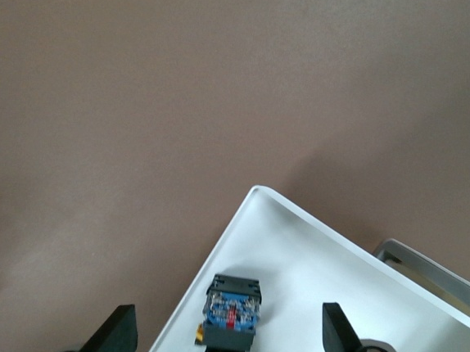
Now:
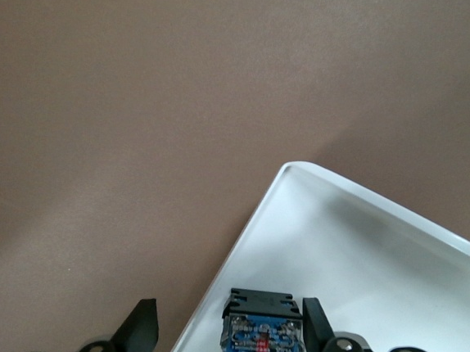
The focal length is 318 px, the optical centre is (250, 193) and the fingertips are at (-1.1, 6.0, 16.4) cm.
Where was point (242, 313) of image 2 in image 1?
[218, 291]
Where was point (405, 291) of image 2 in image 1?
[338, 281]
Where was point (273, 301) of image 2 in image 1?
[242, 284]
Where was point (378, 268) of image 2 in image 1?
[319, 264]
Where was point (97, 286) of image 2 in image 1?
[115, 268]
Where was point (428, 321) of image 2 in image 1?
[356, 303]
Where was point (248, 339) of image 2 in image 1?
[221, 309]
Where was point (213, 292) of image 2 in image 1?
[200, 276]
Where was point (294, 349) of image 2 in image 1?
[253, 318]
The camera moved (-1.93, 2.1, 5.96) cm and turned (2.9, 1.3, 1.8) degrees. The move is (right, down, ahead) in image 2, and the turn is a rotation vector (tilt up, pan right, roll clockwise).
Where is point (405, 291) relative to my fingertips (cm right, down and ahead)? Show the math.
Match in image 1: (338, 281)
Lens distortion: small
Without the rotation = (338, 281) rotated by (-2.9, -1.3, -1.8) degrees = (335, 295)
Parallax in x = 335 - 405 = -70 px
Pixels from centre = 335 - 250 = 85 px
Depth = (focal length * move right - pixels from centre * move ahead) / parallax = (318 * (-1.93) - 85 * 5.96) / (-70) = (-613.74 - 506.6) / (-70) = -1120.34 / (-70) = 16.0 cm
Right of the camera = (x - centre x) * depth / focal length = (405 - 250) * 16.0 / 318 = 7.8 cm
Down from the camera = (y - centre y) * depth / focal length = (291 - 193) * 16.0 / 318 = 4.9 cm
Offset = (right, down, depth) - fingertips = (7.8, 4.9, 16.0) - (-1.1, 6.0, 16.4) = (8.9, -1.1, -0.4) cm
Is that point where the fingertips would close? no
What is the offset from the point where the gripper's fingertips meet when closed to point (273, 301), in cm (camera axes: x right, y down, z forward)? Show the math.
Match in image 1: (242, 284)
Lens distortion: small
Without the rotation = (242, 284) rotated by (-2.9, -1.3, -1.8) degrees = (238, 302)
Parallax in x = 238 - 273 = -35 px
Pixels from centre = 238 - 250 = -12 px
Depth = (focal length * move right - pixels from centre * move ahead) / parallax = (318 * (-1.93) - (-12) * 5.96) / (-35) = (-613.74 - (-71.52)) / (-35) = -542.22 / (-35) = 15.5 cm
Right of the camera = (x - centre x) * depth / focal length = (273 - 250) * 15.5 / 318 = 1.1 cm
Down from the camera = (y - centre y) * depth / focal length = (301 - 193) * 15.5 / 318 = 5.3 cm
Offset = (right, down, depth) - fingertips = (1.1, 5.3, 15.5) - (-1.1, 6.0, 16.4) = (2.2, -0.7, -0.9) cm
Is that point where the fingertips would close? maybe
